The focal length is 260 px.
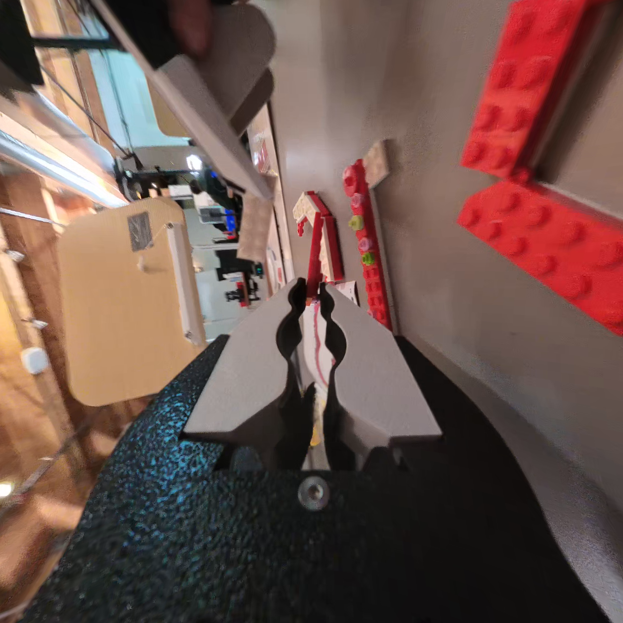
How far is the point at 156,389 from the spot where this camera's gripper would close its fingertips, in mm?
400

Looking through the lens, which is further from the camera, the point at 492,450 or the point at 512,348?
the point at 512,348

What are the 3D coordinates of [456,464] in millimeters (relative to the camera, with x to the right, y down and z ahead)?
(32, 34, 58)

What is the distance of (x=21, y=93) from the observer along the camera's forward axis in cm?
264.3

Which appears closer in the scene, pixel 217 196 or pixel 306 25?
pixel 306 25

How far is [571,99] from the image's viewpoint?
5.9 centimetres

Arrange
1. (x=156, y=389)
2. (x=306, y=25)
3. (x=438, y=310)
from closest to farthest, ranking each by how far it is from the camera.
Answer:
(x=438, y=310) → (x=306, y=25) → (x=156, y=389)

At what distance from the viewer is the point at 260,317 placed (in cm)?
10.4

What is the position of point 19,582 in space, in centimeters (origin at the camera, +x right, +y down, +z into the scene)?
(-289.0, 269.1, 259.1)

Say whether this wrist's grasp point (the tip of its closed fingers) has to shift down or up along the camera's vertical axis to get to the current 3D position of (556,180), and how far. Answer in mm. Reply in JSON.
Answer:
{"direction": "up", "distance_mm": 17}

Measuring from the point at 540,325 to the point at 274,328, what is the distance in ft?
0.272

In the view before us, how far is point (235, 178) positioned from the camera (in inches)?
5.37

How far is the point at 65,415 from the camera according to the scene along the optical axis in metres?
3.532

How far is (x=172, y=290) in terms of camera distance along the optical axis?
445 mm

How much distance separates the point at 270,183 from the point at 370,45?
76 millimetres

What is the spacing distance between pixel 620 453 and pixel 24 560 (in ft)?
15.495

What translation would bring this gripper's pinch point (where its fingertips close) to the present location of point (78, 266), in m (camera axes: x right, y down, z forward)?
(-0.414, -0.064, 0.312)

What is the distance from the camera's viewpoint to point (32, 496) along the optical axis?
2.899m

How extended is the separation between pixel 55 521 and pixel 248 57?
4.863 meters

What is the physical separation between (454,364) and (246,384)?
0.281ft

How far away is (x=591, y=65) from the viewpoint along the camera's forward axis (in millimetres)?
55

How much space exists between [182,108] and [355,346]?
12.6cm

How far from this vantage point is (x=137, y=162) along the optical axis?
414.5 centimetres

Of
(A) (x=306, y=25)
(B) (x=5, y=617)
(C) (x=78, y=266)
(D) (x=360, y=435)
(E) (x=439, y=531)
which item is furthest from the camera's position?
(B) (x=5, y=617)

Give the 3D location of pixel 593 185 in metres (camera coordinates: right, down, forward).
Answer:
(0.063, -0.028, 0.059)

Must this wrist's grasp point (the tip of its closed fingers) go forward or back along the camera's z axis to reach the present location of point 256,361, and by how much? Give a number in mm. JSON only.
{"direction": "back", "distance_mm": 68}
